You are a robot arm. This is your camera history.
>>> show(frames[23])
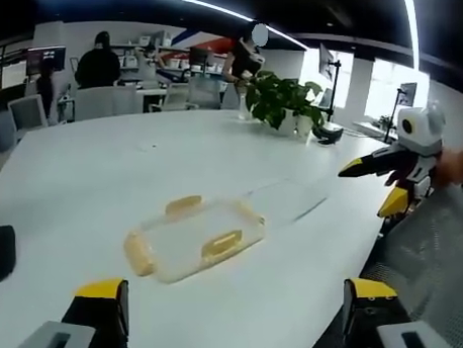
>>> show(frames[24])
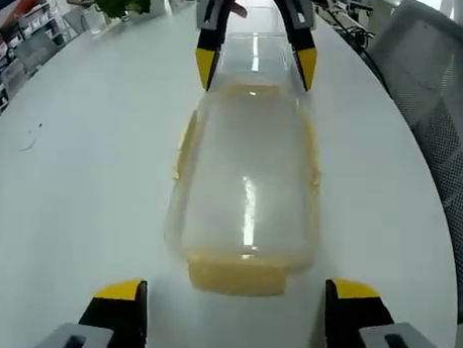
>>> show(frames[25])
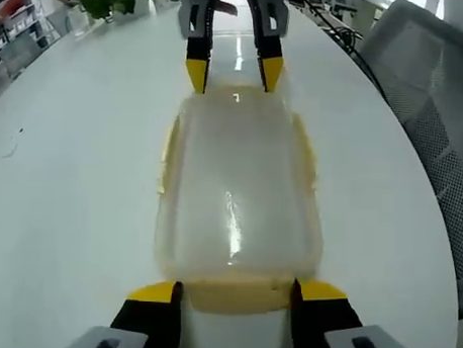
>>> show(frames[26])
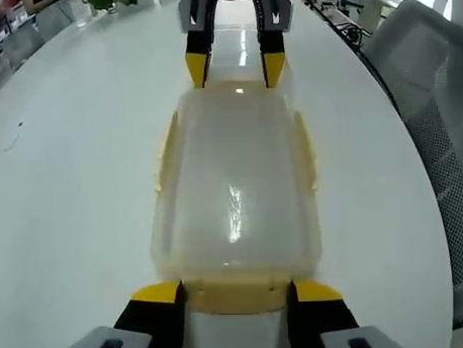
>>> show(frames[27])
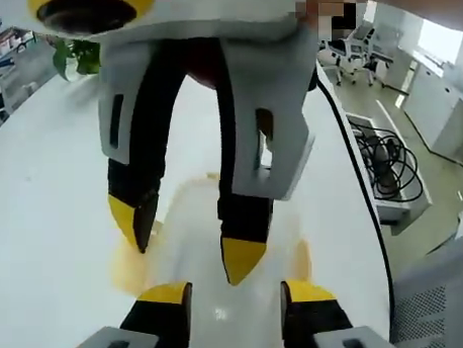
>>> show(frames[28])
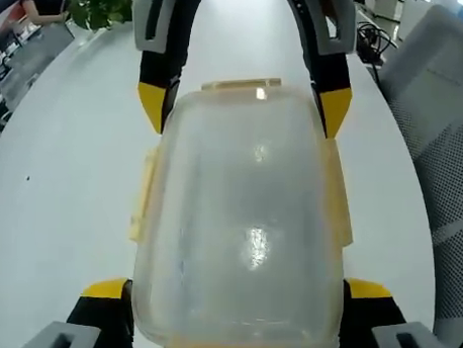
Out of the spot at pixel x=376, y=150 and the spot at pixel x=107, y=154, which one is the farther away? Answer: spot at pixel x=107, y=154
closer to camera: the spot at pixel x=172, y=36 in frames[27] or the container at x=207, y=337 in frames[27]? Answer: spot at pixel x=172, y=36 in frames[27]
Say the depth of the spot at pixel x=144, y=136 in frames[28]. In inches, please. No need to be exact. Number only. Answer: 10
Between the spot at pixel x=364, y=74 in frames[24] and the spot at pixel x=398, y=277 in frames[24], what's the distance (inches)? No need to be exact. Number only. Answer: 11
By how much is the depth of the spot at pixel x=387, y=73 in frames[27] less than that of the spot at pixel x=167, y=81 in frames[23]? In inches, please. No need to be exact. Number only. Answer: 83
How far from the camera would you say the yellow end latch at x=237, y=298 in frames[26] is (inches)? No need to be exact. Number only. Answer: 4
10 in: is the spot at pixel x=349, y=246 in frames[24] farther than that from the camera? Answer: Nope.
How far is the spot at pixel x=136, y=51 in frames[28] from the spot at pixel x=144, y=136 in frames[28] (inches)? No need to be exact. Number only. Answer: 12
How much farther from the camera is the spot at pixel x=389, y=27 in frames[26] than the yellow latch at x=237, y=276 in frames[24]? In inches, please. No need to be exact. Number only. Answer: 3
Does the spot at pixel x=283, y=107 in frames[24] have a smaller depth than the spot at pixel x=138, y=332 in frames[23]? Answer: Nope.
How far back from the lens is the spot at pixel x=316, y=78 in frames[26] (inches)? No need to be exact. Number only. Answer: 9
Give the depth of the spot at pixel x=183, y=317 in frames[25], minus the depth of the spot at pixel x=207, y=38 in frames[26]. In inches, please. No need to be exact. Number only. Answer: -2
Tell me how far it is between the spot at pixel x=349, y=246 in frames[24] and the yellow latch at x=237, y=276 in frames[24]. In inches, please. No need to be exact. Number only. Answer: 3
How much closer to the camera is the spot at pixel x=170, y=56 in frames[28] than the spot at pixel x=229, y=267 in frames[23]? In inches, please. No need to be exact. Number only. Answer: 5
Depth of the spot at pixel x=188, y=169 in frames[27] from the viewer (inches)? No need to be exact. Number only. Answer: 12
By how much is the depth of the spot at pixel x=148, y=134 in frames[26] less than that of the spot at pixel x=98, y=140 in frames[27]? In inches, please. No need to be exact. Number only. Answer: 6
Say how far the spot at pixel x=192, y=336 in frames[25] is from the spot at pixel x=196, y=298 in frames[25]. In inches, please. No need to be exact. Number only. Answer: 1
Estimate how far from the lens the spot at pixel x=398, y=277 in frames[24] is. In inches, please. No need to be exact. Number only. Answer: 4
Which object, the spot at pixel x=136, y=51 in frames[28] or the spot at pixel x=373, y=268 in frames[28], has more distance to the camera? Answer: spot at pixel x=136, y=51 in frames[28]
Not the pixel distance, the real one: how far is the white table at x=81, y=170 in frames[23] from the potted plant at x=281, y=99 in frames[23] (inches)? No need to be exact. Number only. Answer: 31
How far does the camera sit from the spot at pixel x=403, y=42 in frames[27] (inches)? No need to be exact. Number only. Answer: 73
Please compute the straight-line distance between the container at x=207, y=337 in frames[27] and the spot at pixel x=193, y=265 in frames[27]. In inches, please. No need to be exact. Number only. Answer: 3
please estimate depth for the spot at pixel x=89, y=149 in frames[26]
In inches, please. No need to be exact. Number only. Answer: 8
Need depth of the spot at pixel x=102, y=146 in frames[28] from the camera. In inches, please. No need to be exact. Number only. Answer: 10
